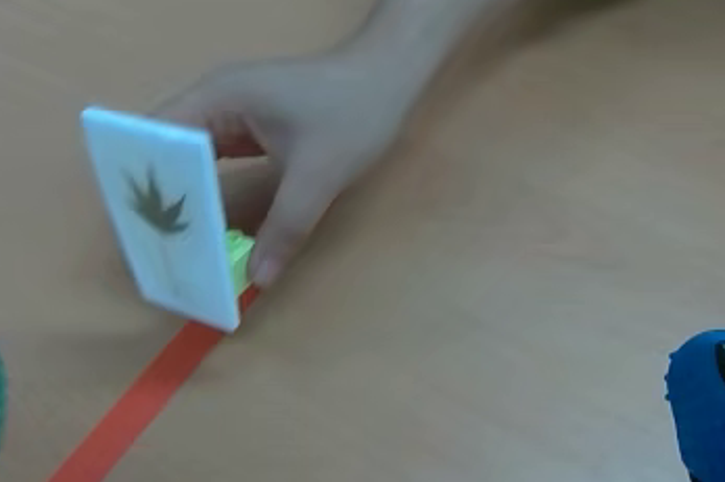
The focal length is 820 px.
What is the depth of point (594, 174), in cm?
47.7
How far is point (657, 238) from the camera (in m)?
0.453
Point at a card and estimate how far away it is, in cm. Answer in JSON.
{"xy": [153, 165], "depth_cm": 32.2}
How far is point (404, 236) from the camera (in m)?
0.446
